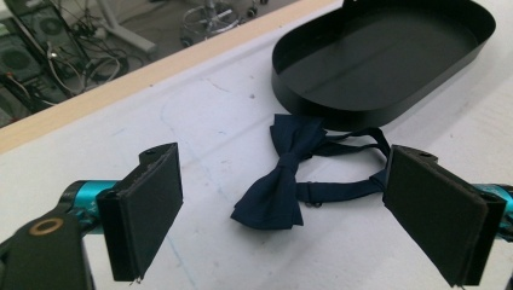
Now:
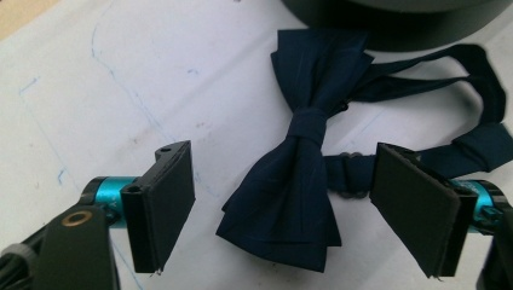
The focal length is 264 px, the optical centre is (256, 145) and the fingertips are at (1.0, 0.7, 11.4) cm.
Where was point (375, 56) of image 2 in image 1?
[328, 131]
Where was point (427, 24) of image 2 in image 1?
[356, 118]
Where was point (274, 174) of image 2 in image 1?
[266, 186]
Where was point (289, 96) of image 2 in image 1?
[278, 147]
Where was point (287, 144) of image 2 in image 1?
[275, 170]
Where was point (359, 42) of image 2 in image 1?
[318, 122]
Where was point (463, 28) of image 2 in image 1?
[377, 121]
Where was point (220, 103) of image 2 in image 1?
[237, 150]
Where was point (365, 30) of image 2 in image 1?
[322, 117]
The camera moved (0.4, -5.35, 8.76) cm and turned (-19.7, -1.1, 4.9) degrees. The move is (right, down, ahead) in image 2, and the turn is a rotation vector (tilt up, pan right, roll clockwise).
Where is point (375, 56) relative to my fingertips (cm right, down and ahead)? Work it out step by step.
Match in image 1: (328, 131)
Lens distortion: small
Without the rotation = (328, 131) rotated by (19.7, 1.1, -4.9) degrees = (334, 27)
Shift in x = 334 − 375 = -41 px
Pixels from centre = 334 − 256 = 78 px
Depth = (focal length × move right − pixels from centre × move ahead) / shift = (264 × 0.4 − 78 × 8.76) / (-41) = (105.6 − 683.28) / (-41) = -577.68 / (-41) = 14.1 cm
Right of the camera = (x − centre x) × depth / focal length = (375 − 256) × 14.1 / 264 = 6.4 cm
Down from the camera = (y − centre y) × depth / focal length = (56 − 145) × 14.1 / 264 = -4.8 cm
Offset = (right, down, depth) − fingertips = (6.4, -4.8, 14.1) − (1.0, 0.7, 11.4) = (5.4, -5.5, 2.7) cm
Would the fingertips close on that exact spot? no
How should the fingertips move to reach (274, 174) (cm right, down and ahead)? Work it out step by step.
Match in image 1: (266, 186)
Lens distortion: small
Without the rotation = (266, 186) rotated by (19.7, 1.1, -4.9) degrees = (271, 93)
Shift in y = 93 − 174 = -81 px
Pixels from centre = 93 − 145 = -52 px
Depth = (focal length × move down − pixels from centre × move ahead) / shift = (264 × (-5.35) − (-52) × 8.76) / (-81) = (-1412.4 − (-455.52)) / (-81) = -956.88 / (-81) = 11.8 cm
Right of the camera = (x − centre x) × depth / focal length = (274 − 256) × 11.8 / 264 = 0.8 cm
Down from the camera = (y − centre y) × depth / focal length = (174 − 145) × 11.8 / 264 = 1.3 cm
Offset = (right, down, depth) − fingertips = (0.8, 1.3, 11.8) − (1.0, 0.7, 11.4) = (-0.2, 0.6, 0.4) cm
Would the fingertips close on that exact spot? yes
